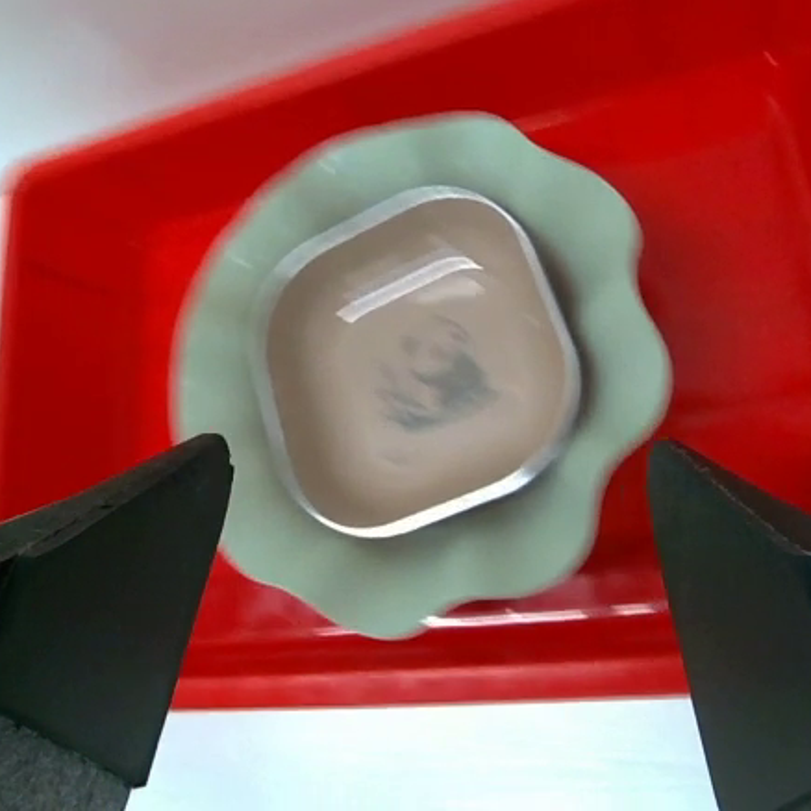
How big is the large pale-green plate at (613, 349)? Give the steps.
Real size ≈ 21.3 cm
Edge pixels: (294, 595), (539, 146)
Apparent size = √((539 - 294)² + (595 - 146)²) = 511 px
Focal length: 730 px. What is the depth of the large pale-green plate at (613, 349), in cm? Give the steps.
Depth = focal length · real size / apparent size = 730 · 21.3 / 511 = 30.4 cm
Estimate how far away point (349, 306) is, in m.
0.367
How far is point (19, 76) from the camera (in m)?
0.405
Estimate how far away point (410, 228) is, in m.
0.347
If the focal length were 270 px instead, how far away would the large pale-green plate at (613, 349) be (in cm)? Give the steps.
Depth = focal length · real size / apparent size = 270 · 21.3 / 511 = 11.3 cm
